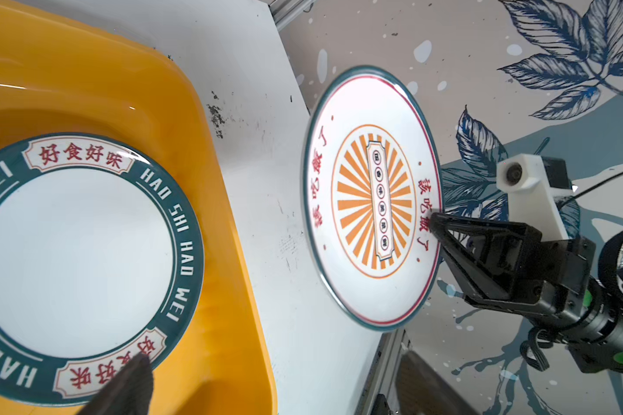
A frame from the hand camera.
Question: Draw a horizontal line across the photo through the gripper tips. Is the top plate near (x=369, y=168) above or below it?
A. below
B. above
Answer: B.

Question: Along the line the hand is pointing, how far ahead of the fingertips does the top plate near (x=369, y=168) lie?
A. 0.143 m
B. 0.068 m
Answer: A.

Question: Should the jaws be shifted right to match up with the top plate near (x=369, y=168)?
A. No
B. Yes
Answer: B.

